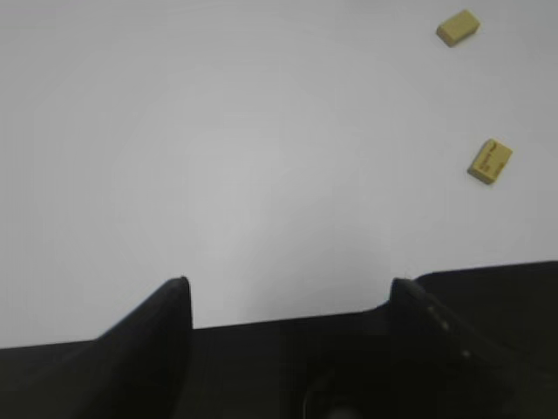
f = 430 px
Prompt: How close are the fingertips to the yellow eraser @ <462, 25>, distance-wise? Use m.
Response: 0.358 m

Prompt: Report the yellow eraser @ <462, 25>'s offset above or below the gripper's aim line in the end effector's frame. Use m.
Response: up by 0.074 m

